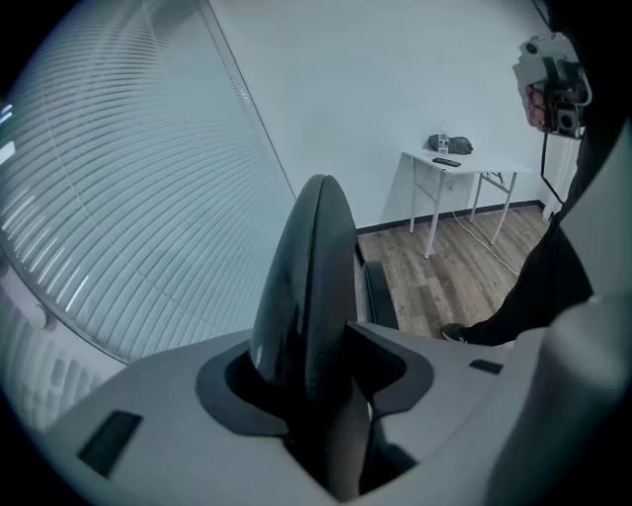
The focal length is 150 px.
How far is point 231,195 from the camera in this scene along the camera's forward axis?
479mm

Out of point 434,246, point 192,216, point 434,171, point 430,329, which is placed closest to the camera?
point 192,216

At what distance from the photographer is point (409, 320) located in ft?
2.760

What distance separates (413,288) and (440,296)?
0.698 feet

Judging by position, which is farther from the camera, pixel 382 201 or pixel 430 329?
pixel 382 201

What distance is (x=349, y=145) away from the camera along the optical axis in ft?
3.233

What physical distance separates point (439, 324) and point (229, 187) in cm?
133.8

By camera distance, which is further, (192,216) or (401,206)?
(401,206)

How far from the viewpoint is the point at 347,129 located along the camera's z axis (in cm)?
90.6

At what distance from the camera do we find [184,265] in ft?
0.919

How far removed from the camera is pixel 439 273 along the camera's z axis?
3.224 ft

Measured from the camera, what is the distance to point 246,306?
45.5 cm

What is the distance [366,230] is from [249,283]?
1331 mm

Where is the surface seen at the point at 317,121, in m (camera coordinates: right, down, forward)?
(0.008, -0.940, 0.866)

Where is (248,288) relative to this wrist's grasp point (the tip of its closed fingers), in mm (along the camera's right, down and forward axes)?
(-244, 72, 375)

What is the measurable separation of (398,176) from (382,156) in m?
0.231

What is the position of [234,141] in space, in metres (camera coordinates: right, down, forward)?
(-0.357, -0.484, 0.517)

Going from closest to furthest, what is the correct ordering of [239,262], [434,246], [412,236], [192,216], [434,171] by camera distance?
[192,216] < [239,262] < [434,171] < [434,246] < [412,236]

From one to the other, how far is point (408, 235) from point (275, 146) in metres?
1.456

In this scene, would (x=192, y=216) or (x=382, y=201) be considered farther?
(x=382, y=201)

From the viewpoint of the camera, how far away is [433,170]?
0.974 m

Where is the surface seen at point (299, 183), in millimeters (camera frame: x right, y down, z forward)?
(-142, -590, 1205)

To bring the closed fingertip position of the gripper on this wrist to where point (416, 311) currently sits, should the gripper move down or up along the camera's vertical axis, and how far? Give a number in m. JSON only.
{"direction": "down", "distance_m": 0.351}

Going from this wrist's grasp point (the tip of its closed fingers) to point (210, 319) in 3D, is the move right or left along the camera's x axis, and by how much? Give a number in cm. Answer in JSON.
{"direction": "left", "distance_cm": 27.6}

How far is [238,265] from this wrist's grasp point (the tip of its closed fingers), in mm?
440

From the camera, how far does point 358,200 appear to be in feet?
4.248

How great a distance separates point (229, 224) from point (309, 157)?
0.922m
